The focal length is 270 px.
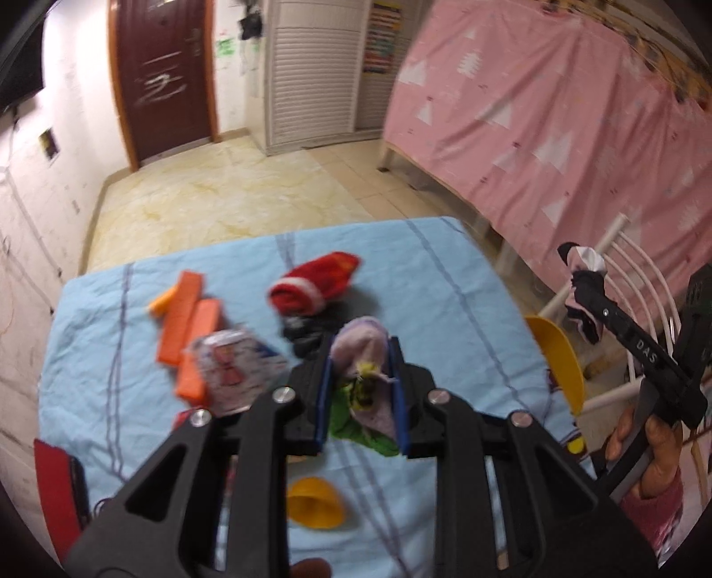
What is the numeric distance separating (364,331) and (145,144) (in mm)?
2736

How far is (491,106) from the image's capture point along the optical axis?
43.02 inches

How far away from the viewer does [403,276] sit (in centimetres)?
30.1

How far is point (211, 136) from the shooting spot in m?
2.004

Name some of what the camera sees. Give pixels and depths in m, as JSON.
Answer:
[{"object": "blue table", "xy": [133, 355], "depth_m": 0.191}]

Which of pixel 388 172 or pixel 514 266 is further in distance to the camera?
pixel 388 172

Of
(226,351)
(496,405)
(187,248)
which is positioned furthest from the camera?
(187,248)

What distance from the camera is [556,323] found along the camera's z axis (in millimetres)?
1125

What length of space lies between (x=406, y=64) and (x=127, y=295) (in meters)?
1.860

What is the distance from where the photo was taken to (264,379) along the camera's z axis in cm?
18.8

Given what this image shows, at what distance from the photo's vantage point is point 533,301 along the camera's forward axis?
4.305ft

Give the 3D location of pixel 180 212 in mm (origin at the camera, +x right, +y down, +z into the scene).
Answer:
(-1139, -433, 1428)

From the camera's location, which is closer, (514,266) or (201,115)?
(514,266)

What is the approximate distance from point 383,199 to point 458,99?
80.4 cm

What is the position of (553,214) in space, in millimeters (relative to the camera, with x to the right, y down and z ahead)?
(903, -310, 1024)

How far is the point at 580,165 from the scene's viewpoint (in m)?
0.851

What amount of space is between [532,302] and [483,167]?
2.566 ft

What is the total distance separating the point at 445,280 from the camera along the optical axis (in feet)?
1.002
